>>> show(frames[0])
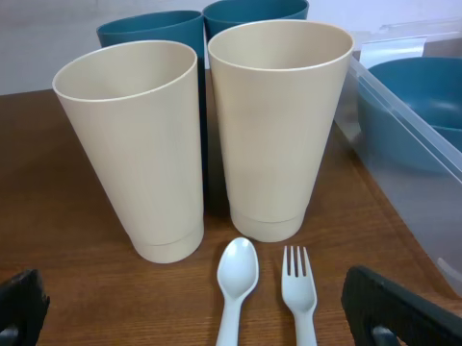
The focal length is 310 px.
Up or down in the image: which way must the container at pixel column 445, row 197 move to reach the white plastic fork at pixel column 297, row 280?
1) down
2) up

1) down

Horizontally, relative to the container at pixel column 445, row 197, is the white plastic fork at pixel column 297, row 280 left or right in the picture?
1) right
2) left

2) left

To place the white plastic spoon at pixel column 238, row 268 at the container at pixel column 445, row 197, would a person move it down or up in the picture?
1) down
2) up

2) up

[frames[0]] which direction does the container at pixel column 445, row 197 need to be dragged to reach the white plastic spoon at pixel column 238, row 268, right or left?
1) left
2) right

1) left

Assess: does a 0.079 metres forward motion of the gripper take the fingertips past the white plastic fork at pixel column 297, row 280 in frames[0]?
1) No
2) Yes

1) No

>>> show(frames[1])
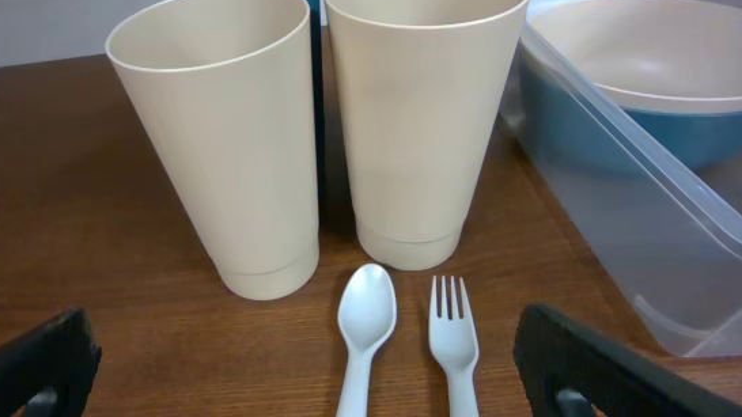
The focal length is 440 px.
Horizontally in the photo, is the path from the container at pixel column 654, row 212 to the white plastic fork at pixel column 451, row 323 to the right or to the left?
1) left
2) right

1) left

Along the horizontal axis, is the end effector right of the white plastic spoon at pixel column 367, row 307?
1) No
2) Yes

1) No

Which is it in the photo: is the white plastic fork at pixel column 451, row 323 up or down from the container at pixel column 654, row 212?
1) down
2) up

1) down

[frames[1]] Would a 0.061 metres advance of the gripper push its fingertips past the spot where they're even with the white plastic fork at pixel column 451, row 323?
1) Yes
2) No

2) No

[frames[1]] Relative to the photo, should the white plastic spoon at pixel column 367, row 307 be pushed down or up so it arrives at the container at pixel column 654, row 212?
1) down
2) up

2) up

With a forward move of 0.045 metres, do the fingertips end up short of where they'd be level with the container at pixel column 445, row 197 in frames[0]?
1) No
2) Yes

2) Yes

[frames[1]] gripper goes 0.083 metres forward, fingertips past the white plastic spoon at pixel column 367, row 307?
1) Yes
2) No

2) No

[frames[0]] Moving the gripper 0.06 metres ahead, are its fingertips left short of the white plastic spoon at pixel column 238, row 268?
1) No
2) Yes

2) Yes

